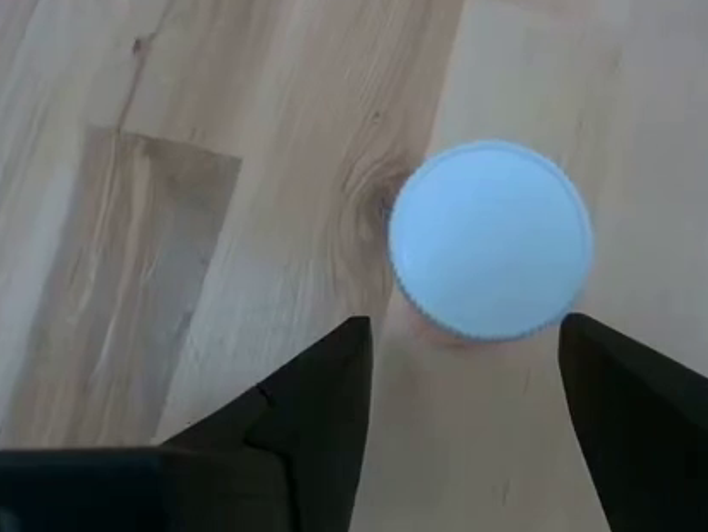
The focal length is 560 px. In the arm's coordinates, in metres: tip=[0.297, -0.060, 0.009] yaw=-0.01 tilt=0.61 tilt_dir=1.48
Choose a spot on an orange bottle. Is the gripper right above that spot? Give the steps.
Orange bottle: at (491, 242)
Spot straight below the gripper: (466, 342)
Gap right in the image ~ -0.003 m
Gap up in the image ~ 0.008 m
Image right, in the arm's axes = (cos(yaw), sin(yaw)) = (cos(-0.01), sin(-0.01)) = (1.000, -0.010)
Image up, in the arm's axes = (-sin(yaw), cos(yaw)) = (0.010, 1.000)
Move = gap right * image right + gap up * image up = -0.003 * (1.000, -0.010) + 0.008 * (0.010, 1.000) = (-0.003, 0.008) m
Goal = tip + move = (0.297, -0.060) + (-0.003, 0.008) = (0.294, -0.052) m
Length of the move = sqrt((-0.003)**2 + 0.008**2) = 0.009 m
Lined up (within 0.02 m)? 0.009 < 0.02, so yes
